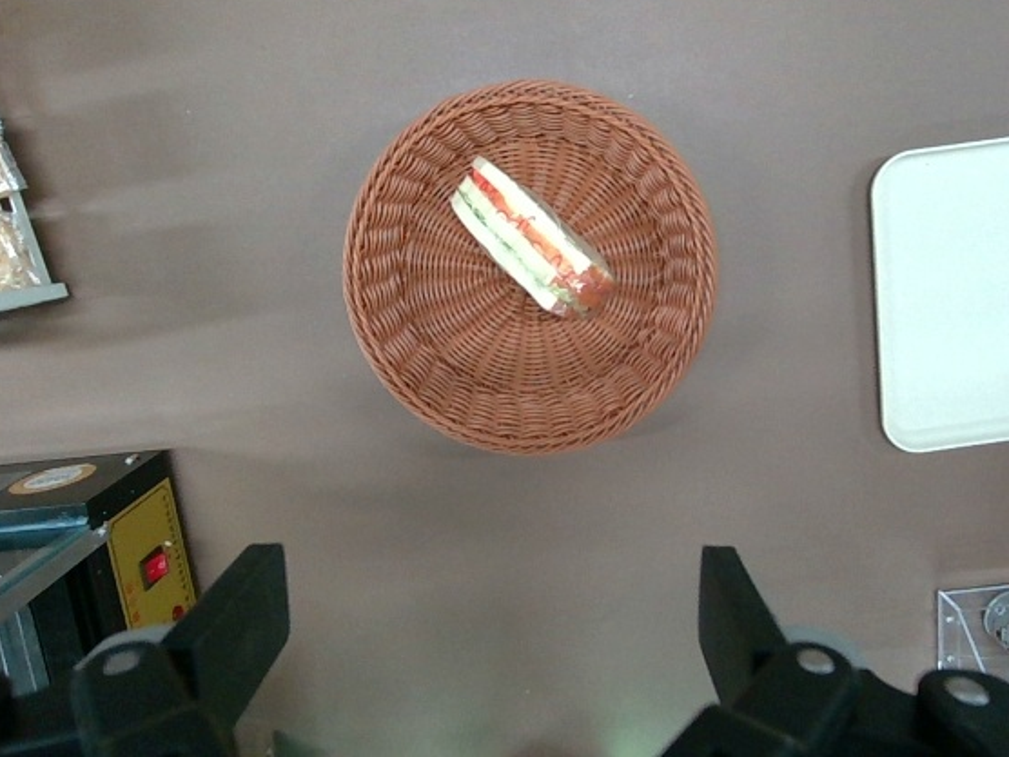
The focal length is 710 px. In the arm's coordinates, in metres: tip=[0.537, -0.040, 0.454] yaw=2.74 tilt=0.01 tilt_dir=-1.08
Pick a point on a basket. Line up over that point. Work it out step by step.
Basket: pixel (512, 376)
Spot straight below the gripper: (539, 311)
Offset right in the image ≈ -0.024 m
Offset up in the image ≈ -0.057 m
Image right, in the arm's axes = (cos(yaw), sin(yaw)) = (cos(2.74), sin(2.74)) = (-0.920, 0.391)
Image up, in the arm's axes = (-sin(yaw), cos(yaw)) = (-0.391, -0.920)
Move = offset right × image right + offset up × image up = -0.024 × (-0.920, 0.391) + (-0.057) × (-0.391, -0.920) = (0.044, 0.043) m
New position = tip + move = (0.537, -0.040) + (0.044, 0.043) = (0.581, 0.003) m
Length of the move = √(0.044² + 0.043²) = 0.062 m
Lined up before moving (within 0.02 m)? 0.062 ≥ 0.02, so no
